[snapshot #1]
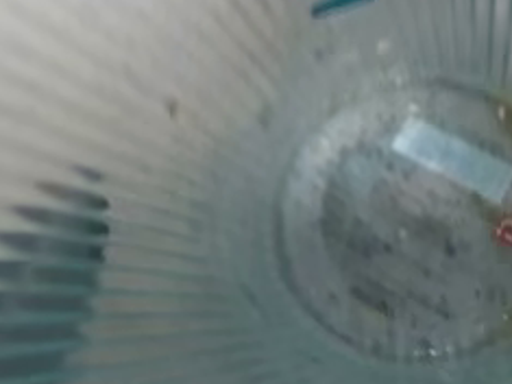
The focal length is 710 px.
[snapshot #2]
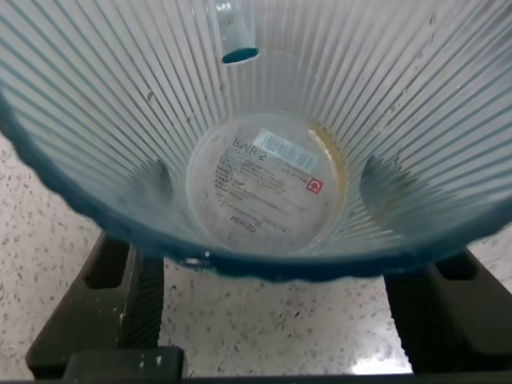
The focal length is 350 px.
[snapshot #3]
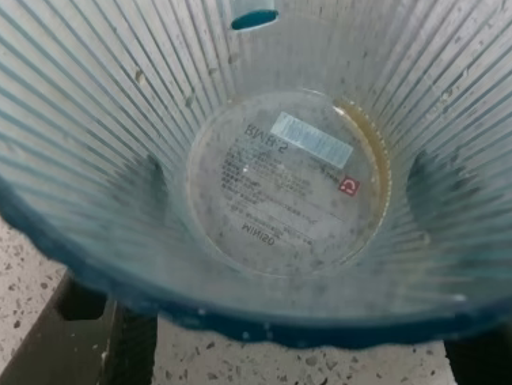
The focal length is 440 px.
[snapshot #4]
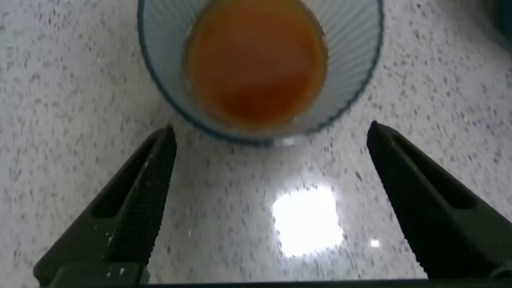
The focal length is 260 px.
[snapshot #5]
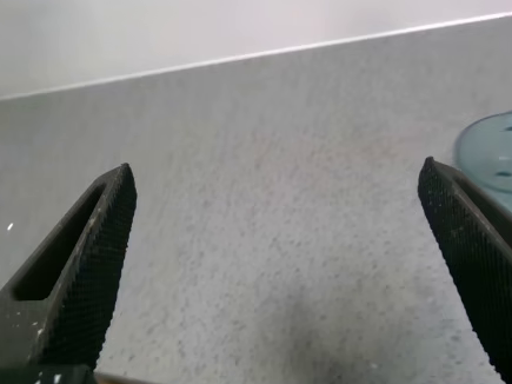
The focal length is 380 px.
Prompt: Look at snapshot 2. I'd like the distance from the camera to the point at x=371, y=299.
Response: Looks like 193 millimetres.

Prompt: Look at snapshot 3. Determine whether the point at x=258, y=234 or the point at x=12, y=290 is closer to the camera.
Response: It looks like the point at x=258, y=234 is nearer.

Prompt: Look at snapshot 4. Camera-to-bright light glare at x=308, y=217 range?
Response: It's 201 millimetres away.

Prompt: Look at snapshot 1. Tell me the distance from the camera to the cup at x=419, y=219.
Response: About 148 millimetres.

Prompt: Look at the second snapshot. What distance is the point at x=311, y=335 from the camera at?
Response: About 194 millimetres.

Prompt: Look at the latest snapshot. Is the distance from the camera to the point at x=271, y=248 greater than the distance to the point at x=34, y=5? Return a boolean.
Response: False

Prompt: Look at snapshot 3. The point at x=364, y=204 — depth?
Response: The depth is 143 millimetres.

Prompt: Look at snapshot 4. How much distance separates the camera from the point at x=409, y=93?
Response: It's roughly 200 millimetres from the lens.

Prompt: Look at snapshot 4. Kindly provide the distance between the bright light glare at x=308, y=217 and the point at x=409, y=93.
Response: Looks like 126 millimetres.

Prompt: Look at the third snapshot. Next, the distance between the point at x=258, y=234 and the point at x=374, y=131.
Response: About 52 millimetres, straight-line.

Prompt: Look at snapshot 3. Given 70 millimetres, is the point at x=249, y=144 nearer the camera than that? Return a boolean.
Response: False

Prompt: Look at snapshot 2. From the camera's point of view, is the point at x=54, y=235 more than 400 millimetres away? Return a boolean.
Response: False

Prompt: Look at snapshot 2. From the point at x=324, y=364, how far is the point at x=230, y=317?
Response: Best guess: 57 millimetres.

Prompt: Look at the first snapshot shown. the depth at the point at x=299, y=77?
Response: Roughly 155 millimetres from the viewpoint.

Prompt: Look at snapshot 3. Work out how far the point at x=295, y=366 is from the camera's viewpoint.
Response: The depth is 150 millimetres.

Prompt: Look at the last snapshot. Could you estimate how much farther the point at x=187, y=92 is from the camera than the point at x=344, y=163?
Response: Something like 221 millimetres.

